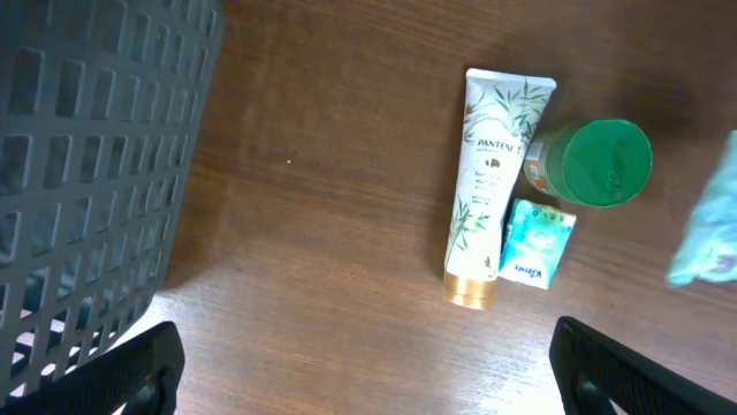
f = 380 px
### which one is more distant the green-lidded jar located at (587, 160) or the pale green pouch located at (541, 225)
The pale green pouch, I'd say.

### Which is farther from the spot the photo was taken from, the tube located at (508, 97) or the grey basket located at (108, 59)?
The tube.

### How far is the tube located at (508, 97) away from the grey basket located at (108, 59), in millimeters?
Estimated: 290 mm.

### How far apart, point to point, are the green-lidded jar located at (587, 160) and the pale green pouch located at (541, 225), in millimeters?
Best guess: 80 mm.

